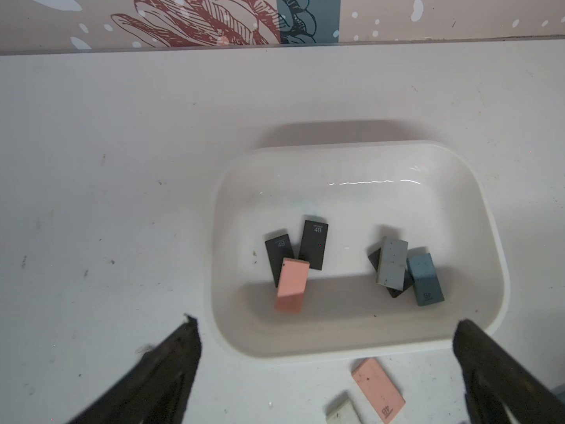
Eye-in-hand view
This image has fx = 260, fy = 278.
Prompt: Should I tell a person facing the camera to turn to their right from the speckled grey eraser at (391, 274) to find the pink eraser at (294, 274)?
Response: Yes

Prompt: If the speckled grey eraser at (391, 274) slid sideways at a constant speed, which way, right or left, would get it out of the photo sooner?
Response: Right

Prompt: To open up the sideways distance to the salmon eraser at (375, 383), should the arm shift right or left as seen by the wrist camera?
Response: Left

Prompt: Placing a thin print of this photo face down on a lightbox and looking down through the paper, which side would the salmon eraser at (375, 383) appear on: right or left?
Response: Left

